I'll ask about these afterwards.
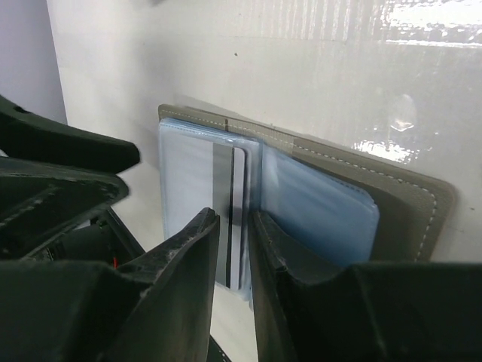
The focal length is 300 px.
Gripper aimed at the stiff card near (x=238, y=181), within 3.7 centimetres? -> yes
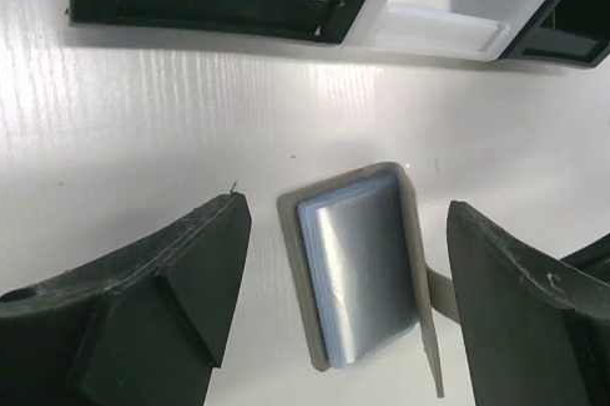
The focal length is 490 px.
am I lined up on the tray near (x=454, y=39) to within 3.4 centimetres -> no
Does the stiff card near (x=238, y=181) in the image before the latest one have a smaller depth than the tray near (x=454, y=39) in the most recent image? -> yes
